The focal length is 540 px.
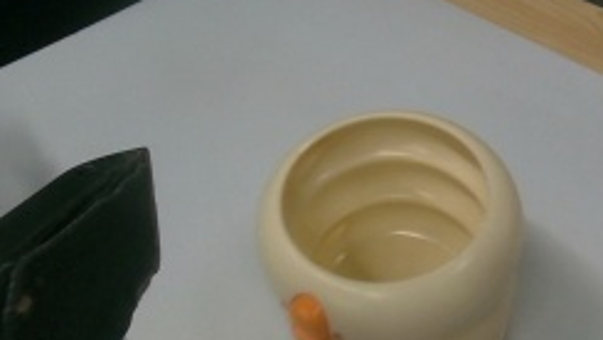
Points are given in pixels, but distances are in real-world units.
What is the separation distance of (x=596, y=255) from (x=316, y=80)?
0.225m

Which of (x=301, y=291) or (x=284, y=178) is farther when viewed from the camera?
(x=284, y=178)

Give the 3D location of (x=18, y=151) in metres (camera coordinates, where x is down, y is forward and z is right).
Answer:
(-0.014, 0.411, -0.204)

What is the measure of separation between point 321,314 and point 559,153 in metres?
0.209

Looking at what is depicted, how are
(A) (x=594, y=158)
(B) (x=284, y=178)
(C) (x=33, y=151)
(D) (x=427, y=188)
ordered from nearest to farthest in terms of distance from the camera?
1. (B) (x=284, y=178)
2. (D) (x=427, y=188)
3. (A) (x=594, y=158)
4. (C) (x=33, y=151)

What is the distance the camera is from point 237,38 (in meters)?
0.455

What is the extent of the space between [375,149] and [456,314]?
0.086m

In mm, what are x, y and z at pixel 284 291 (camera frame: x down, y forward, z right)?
(42, 191, -5)

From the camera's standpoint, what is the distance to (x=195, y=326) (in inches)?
11.47

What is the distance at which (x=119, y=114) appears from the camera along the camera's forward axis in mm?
418

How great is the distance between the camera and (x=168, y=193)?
0.356 m

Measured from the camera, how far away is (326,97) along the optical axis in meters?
0.386

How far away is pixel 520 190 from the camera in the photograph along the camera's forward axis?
0.301 metres

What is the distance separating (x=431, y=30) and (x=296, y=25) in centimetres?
11.4

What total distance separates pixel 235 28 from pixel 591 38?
29.7cm

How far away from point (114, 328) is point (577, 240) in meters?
0.261

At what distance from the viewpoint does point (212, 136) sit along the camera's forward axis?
382mm

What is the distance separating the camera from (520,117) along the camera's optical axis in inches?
13.27

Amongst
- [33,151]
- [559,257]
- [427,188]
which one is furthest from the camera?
[33,151]

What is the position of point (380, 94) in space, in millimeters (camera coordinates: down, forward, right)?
(-54, 376, 57)

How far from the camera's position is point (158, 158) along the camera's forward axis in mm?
379

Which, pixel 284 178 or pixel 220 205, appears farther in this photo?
pixel 220 205
